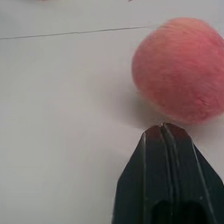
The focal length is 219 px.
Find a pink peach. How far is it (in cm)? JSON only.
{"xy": [186, 68], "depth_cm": 11.4}
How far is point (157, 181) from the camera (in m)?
0.060
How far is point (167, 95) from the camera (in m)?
0.122
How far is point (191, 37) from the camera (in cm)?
11.8
